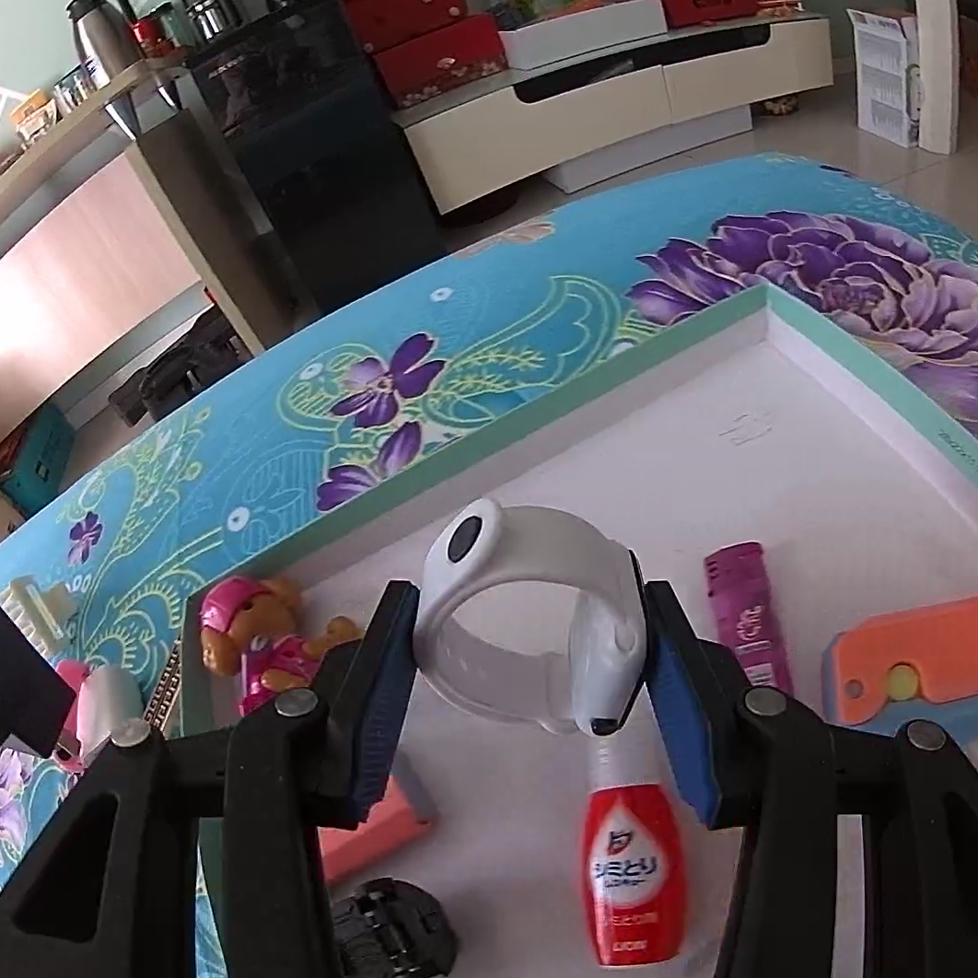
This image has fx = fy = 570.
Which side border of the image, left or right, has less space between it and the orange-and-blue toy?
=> Right.
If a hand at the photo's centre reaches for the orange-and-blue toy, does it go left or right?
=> Right.
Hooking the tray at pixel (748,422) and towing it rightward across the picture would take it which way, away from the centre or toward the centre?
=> Away from the centre.
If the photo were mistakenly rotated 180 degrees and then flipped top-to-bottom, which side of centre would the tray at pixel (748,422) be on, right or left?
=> Left.
